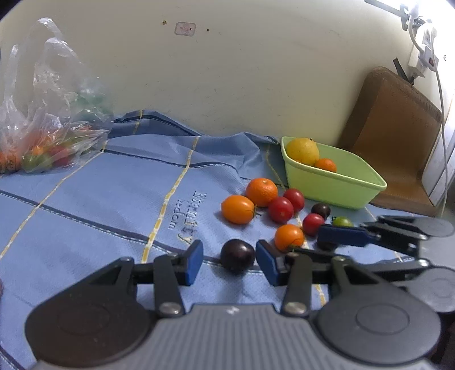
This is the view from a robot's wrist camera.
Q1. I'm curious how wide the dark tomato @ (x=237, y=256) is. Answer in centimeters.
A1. About 2.8 centimeters

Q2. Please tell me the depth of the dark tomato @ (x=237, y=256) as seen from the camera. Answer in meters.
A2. About 0.162 meters

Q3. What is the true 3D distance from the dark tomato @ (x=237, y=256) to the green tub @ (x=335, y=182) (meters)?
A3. About 0.181 meters

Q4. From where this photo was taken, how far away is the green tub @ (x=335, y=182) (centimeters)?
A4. About 26.1 centimeters

